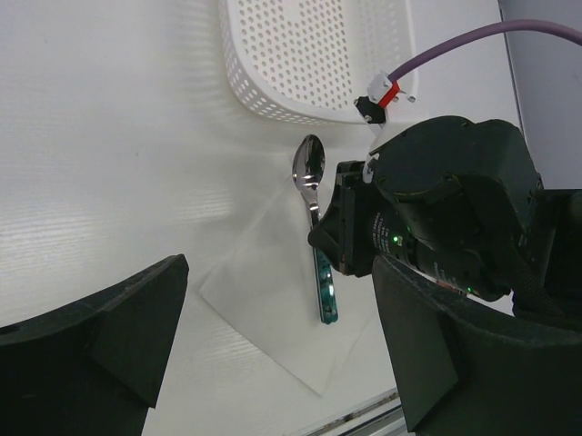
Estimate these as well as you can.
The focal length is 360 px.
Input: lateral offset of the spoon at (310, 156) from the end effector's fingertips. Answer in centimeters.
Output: The arm's lateral step to align the jaws with the spoon at (310, 156) is 2.6 centimeters right.
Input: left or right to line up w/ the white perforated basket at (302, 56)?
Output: To grasp the white perforated basket at (302, 56), the jaws have to slide right.
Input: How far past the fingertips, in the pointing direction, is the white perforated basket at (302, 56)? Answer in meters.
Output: Ignoring sideways offset, the white perforated basket at (302, 56) is ahead of the fingertips along the approach axis by 0.367 meters.
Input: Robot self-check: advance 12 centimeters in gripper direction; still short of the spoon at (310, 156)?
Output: yes
